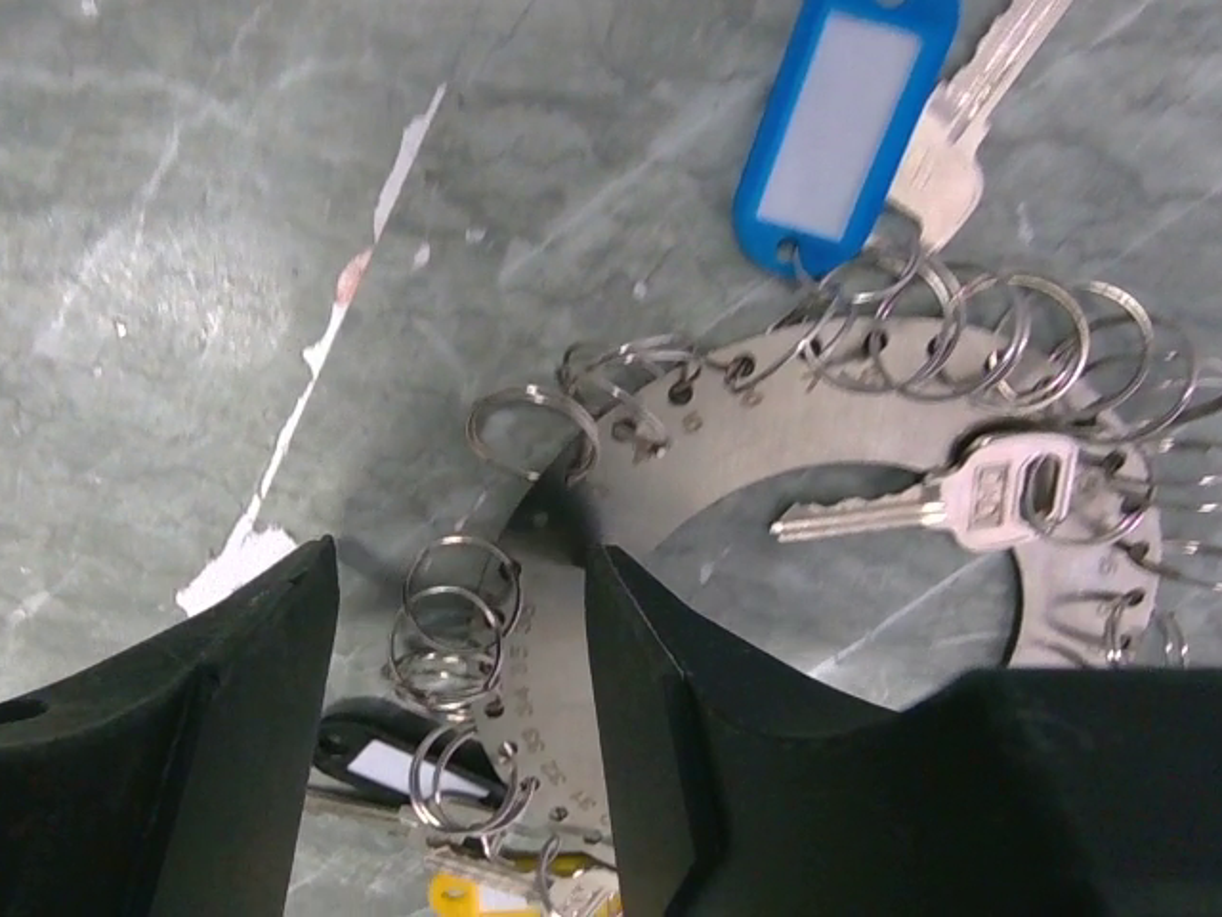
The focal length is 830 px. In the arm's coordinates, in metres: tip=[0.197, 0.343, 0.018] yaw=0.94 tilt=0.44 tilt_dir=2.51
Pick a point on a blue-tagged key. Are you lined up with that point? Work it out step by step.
Blue-tagged key: pixel (869, 46)
Going straight down, the gripper lands at: (464, 535)
Error right in the picture ≈ 0.061 m
Error up in the picture ≈ 0.083 m
Picture right, in the arm's axes = (cos(yaw), sin(yaw)) = (cos(0.94), sin(0.94)) = (0.590, 0.808)
Picture up, in the arm's axes = (-sin(yaw), cos(yaw)) = (-0.808, 0.590)
Move = error right × picture right + error up × picture up = 0.061 × (0.590, 0.808) + 0.083 × (-0.808, 0.590) = (-0.031, 0.098) m
New position = tip + move = (0.197, 0.343) + (-0.031, 0.098) = (0.166, 0.441) m
Distance to move = √((-0.031)² + 0.098²) = 0.103 m
Lined up (within 0.02 m)? 0.103 ≥ 0.02, so no
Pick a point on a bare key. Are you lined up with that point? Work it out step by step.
Bare key: pixel (965, 505)
Going straight down, the gripper lands at: (464, 535)
Error right in the picture ≈ 0.095 m
Error up in the picture ≈ 0.005 m
Picture right, in the arm's axes = (cos(yaw), sin(yaw)) = (cos(0.94), sin(0.94)) = (0.590, 0.808)
Picture up, in the arm's axes = (-sin(yaw), cos(yaw)) = (-0.808, 0.590)
Move = error right × picture right + error up × picture up = 0.095 × (0.590, 0.808) + 0.005 × (-0.808, 0.590) = (0.052, 0.080) m
New position = tip + move = (0.197, 0.343) + (0.052, 0.080) = (0.249, 0.423) m
Distance to move = √(0.052² + 0.080²) = 0.095 m
Lined up (within 0.02 m)? 0.095 ≥ 0.02, so no
